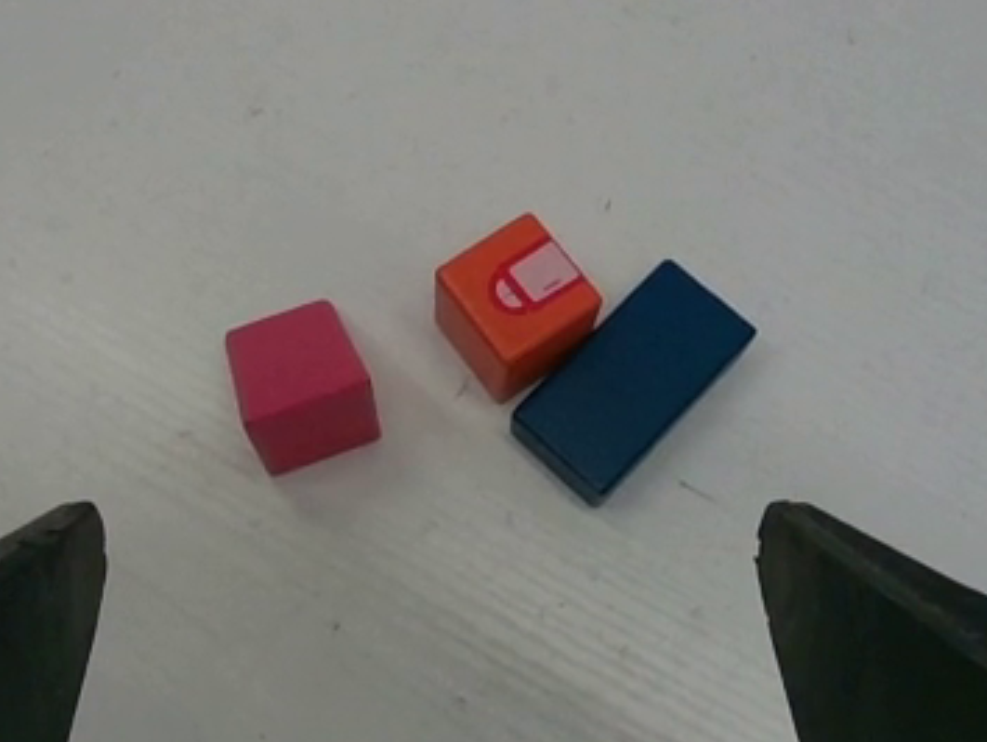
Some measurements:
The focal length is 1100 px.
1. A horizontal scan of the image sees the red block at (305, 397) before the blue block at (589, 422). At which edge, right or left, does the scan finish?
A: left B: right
B
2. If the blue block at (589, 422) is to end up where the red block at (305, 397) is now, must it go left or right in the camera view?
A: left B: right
A
